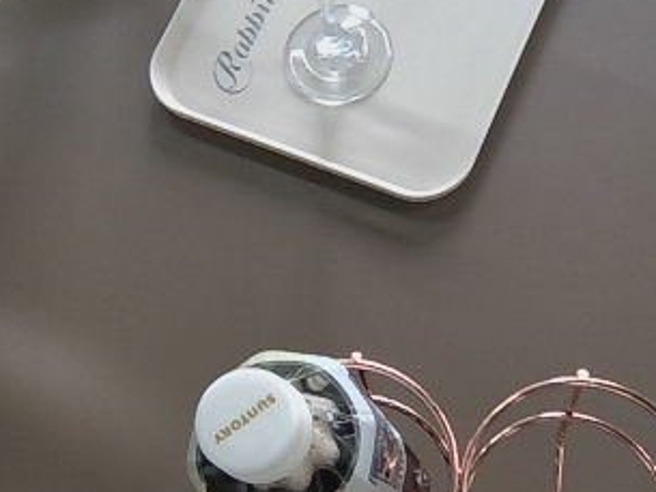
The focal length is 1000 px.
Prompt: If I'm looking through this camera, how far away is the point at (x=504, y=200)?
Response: 0.613 m

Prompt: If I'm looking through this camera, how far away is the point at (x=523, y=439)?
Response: 0.562 m

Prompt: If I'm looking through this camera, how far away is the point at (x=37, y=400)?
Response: 0.614 m

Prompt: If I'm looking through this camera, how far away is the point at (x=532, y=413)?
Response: 0.565 m

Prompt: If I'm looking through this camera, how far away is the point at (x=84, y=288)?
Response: 0.634 m

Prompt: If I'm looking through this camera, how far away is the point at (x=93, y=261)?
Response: 0.640 m

